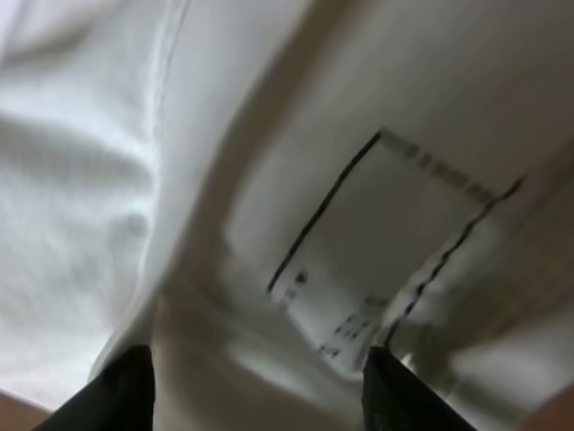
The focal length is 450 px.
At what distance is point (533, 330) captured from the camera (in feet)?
0.338

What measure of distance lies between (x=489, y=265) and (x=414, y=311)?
0.75 inches

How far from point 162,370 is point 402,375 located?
67 mm

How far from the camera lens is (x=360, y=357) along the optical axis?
4.42 inches

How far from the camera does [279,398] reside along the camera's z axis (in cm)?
12.1

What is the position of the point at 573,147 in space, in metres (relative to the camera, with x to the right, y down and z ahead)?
(0.053, -0.013, 0.087)

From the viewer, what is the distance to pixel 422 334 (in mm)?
107

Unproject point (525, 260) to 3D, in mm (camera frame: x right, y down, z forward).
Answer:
(50, 10, 98)

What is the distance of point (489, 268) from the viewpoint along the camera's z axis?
9.9 centimetres

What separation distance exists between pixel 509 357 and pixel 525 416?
0.020m

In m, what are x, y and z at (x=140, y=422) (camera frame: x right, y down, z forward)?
(-0.028, 0.039, 0.083)

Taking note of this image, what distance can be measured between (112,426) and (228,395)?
0.183 feet

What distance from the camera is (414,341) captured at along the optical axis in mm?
108

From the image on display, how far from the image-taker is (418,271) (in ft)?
0.331

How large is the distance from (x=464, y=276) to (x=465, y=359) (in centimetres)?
2.2

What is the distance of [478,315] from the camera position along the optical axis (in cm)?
10.3

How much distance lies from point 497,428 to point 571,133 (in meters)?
0.074

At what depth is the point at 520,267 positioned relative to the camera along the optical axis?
9.9cm
